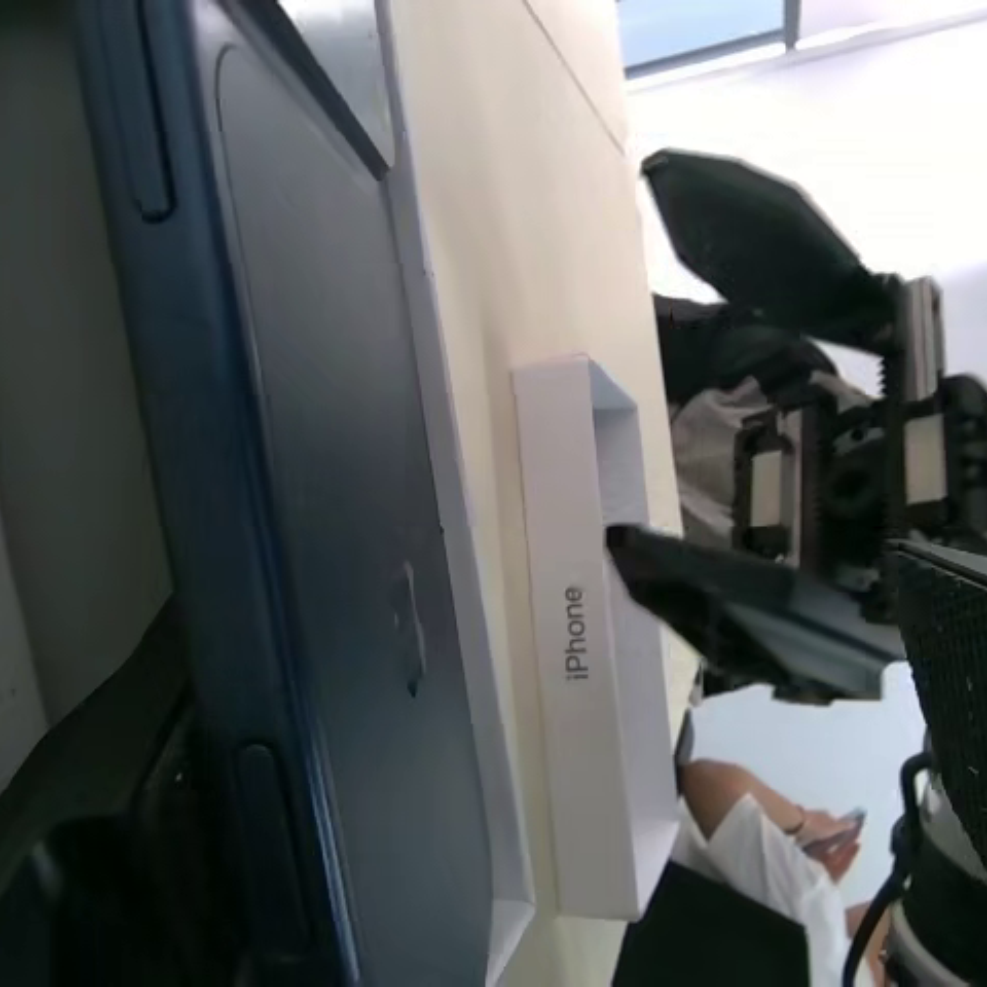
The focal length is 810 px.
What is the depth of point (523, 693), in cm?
25.7
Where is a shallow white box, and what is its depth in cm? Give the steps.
Position in the image: (580, 432)
Edges: (574, 356), (623, 917)
Apparent size = sqrt((623 - 574)**2 + (917 - 356)**2) = 563 px
True size ~ 19.1 cm
Distance from the camera = focal length * true size / apparent size = 810 * 19.1 / 563 = 27.5 cm
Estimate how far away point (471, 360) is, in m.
0.243
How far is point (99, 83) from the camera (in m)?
0.058
